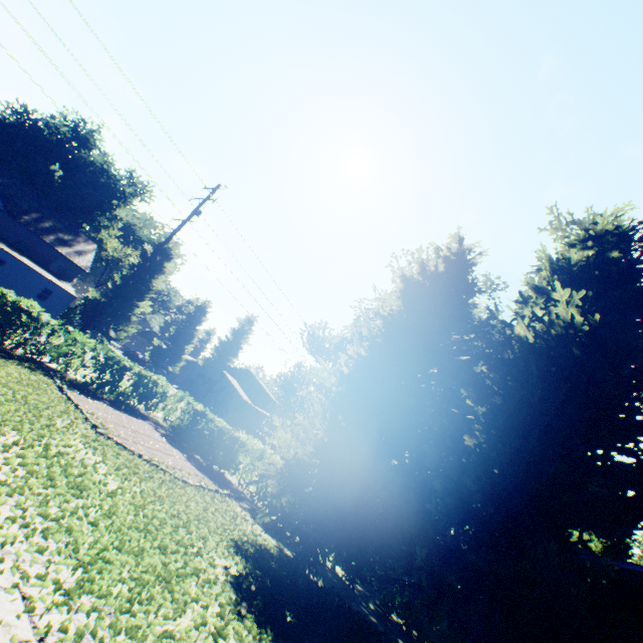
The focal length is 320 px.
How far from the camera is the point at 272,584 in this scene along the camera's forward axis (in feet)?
22.2

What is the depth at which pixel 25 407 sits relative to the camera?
7570 mm

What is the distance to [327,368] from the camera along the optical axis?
35.6 ft

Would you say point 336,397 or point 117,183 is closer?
point 336,397

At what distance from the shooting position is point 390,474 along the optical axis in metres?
8.85

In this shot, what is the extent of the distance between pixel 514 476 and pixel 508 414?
1.50m

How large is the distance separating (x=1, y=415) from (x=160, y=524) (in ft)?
12.9

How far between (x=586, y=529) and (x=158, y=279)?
44580mm

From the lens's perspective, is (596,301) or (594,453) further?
(596,301)

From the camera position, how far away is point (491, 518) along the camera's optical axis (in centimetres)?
764

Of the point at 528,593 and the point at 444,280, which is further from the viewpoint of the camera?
the point at 444,280

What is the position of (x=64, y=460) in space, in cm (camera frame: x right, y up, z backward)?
(-521, -283, -653)

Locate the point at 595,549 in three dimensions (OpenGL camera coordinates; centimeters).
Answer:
(3286, -2732, -3859)

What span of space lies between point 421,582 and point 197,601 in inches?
155

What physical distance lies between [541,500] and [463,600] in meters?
2.42

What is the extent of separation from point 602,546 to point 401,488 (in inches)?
1951

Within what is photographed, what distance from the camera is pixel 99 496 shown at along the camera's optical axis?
592cm

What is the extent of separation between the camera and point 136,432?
39.1ft

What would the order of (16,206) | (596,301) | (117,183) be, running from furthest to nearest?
(117,183) > (16,206) > (596,301)

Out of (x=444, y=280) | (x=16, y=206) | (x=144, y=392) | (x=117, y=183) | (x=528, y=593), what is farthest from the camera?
(x=117, y=183)

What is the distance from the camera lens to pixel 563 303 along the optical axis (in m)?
7.91

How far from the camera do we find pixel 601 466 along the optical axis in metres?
6.77

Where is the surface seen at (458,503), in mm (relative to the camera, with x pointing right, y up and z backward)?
(3026, -4023, -7094)
